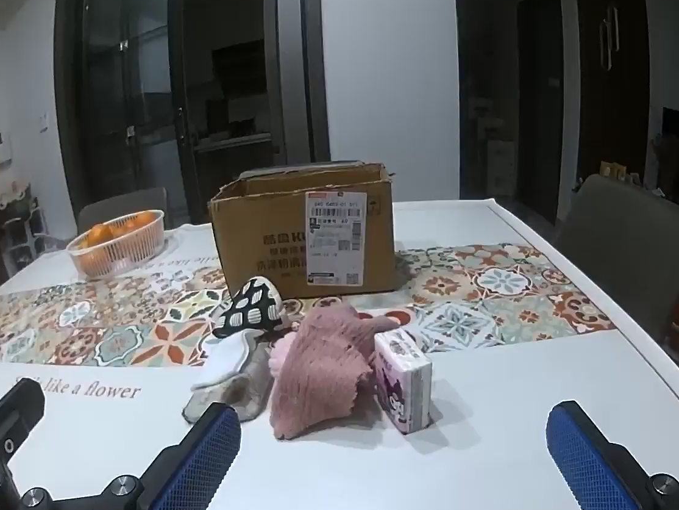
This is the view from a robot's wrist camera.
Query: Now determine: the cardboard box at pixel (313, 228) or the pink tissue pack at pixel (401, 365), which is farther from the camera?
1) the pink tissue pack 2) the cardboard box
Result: 2
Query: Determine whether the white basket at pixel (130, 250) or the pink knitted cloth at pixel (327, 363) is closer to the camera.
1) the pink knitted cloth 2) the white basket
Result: 1
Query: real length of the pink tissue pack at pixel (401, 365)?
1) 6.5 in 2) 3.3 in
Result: 2
